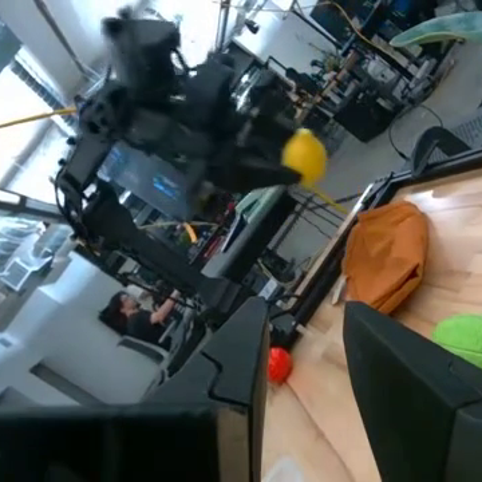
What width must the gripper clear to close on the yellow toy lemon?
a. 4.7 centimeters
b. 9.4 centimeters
a.
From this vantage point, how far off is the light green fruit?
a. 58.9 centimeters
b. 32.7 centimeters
b.
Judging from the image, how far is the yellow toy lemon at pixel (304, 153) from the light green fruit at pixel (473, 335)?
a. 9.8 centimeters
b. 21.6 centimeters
b.
